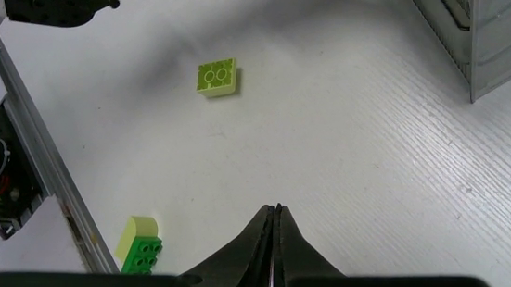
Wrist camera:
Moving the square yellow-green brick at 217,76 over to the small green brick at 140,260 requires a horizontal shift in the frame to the left.
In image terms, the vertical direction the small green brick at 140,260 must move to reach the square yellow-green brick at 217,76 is up.
